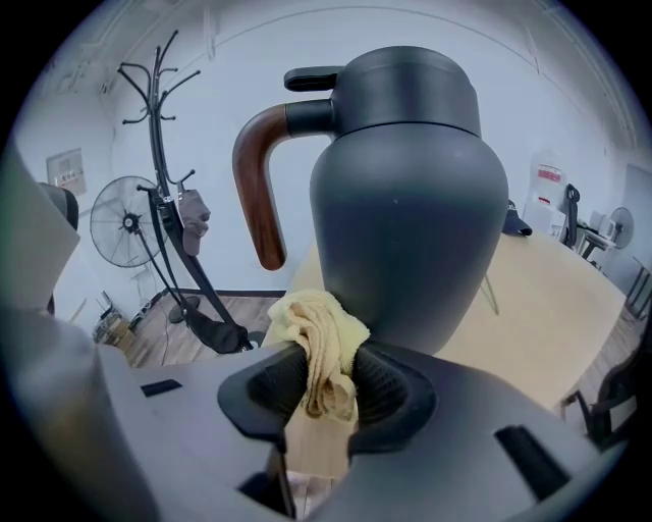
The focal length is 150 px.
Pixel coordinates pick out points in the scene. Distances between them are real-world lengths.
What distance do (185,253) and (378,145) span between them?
30.96 inches

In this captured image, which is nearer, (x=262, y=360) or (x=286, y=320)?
(x=262, y=360)

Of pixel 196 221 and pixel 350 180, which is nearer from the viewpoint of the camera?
pixel 350 180

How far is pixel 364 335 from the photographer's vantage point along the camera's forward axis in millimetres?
96

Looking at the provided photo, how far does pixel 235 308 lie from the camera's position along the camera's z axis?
1398 mm

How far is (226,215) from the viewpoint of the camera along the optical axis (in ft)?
3.525

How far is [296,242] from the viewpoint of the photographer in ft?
3.797

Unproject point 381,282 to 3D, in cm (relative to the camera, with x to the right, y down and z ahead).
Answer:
(2.7, 1.1, 7.8)

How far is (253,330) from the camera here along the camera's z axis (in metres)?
1.180

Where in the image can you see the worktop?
(539, 296)

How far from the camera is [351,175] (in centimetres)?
6.3

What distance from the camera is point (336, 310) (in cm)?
10.1

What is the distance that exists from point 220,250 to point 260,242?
1495 millimetres

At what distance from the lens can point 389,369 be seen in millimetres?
64

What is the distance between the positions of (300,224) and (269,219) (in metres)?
1.028

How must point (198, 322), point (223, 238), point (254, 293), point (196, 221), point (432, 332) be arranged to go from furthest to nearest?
1. point (254, 293)
2. point (223, 238)
3. point (198, 322)
4. point (196, 221)
5. point (432, 332)

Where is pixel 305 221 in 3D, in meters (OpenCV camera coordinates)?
(-0.176, -0.284, 1.071)

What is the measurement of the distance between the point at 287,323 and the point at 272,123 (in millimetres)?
123
